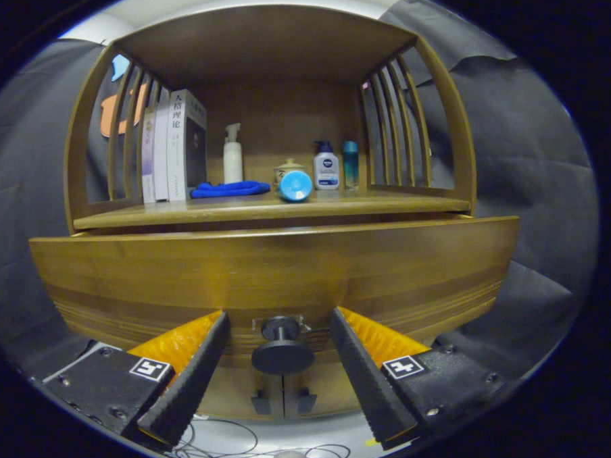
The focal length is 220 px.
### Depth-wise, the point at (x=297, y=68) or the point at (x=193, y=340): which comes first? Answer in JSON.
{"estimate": "point at (x=193, y=340)"}

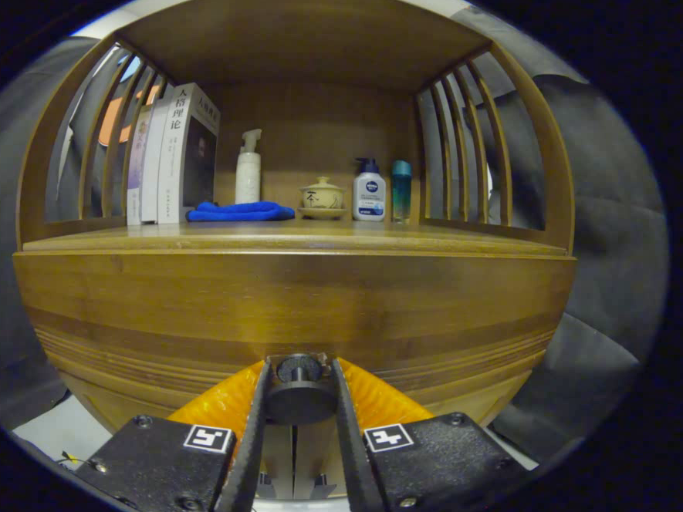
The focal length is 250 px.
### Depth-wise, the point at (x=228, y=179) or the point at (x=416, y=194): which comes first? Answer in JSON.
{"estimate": "point at (x=228, y=179)"}

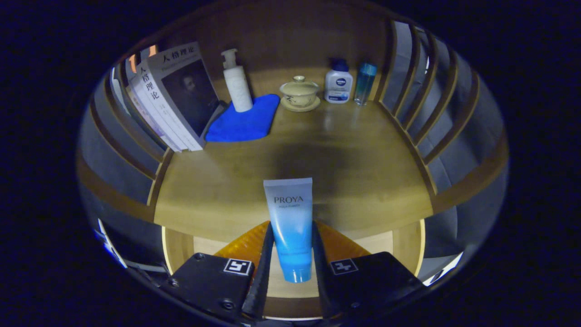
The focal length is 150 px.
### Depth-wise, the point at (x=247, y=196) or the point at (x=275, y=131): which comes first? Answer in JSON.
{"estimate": "point at (x=247, y=196)"}

